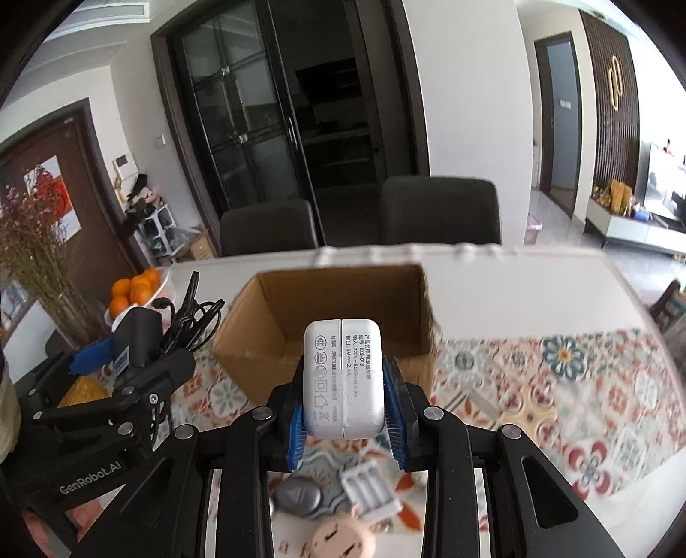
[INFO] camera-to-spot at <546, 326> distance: 37 centimeters
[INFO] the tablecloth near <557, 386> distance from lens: 29 centimeters
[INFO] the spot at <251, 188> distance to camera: 165 centimeters
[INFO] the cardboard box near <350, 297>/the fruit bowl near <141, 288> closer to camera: the cardboard box
